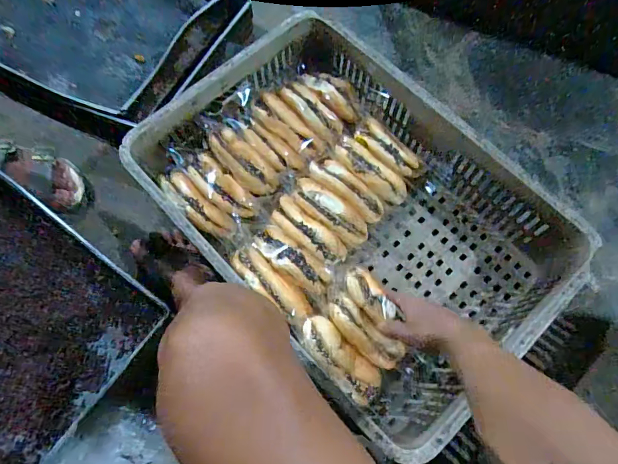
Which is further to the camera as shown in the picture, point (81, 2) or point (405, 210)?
point (81, 2)

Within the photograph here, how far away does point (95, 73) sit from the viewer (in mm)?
841

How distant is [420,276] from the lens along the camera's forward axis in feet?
2.303

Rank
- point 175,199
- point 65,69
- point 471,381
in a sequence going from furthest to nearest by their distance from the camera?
1. point 65,69
2. point 175,199
3. point 471,381

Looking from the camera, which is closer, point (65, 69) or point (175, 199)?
point (175, 199)

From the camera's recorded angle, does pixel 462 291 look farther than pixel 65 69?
No

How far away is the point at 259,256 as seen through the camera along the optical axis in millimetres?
653

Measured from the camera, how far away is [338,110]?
2.505ft

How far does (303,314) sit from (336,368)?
9.3 centimetres

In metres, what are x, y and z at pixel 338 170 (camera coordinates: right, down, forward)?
(0.050, -0.102, 0.701)

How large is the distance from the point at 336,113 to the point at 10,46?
0.635 meters

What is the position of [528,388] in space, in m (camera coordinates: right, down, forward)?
(0.214, 0.152, 0.400)

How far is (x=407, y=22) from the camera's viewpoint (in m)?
0.726

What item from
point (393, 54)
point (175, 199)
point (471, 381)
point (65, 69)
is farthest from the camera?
point (65, 69)

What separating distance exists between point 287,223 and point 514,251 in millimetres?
391

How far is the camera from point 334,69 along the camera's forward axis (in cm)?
76.1

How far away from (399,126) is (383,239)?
206 millimetres

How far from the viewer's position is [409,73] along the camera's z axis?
73.8 cm

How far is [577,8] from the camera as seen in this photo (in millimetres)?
573

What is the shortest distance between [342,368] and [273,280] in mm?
162

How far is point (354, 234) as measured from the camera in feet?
2.258

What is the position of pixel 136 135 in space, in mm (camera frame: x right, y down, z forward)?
(-260, -146, 645)

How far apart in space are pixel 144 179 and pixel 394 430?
52.7 cm
